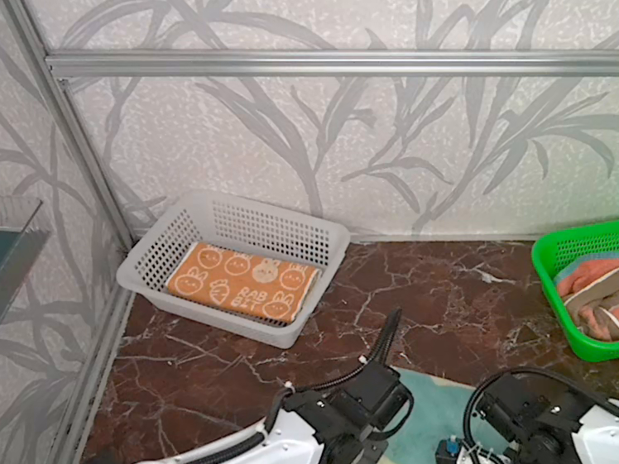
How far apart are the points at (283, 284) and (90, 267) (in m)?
0.367
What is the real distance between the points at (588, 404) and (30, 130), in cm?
92.1
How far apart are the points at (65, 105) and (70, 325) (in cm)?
37.5
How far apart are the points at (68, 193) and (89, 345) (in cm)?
27.9
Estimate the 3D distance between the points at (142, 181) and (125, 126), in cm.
12.3
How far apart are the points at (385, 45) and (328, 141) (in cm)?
21.5
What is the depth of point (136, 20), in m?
0.930
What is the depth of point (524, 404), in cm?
71.8
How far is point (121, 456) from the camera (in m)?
0.942
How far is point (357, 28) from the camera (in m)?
0.947
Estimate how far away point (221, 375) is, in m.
1.046
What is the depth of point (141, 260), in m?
1.090
